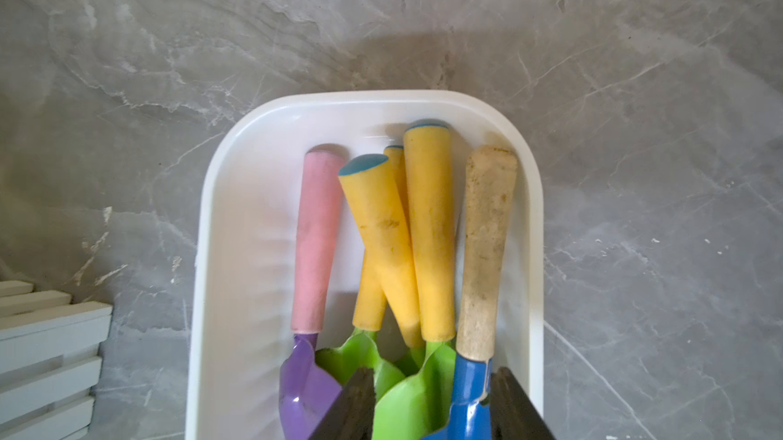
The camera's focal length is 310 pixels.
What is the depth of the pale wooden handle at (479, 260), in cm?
12.7
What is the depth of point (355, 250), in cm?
20.7
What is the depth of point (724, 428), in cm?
17.7
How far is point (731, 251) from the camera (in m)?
0.182
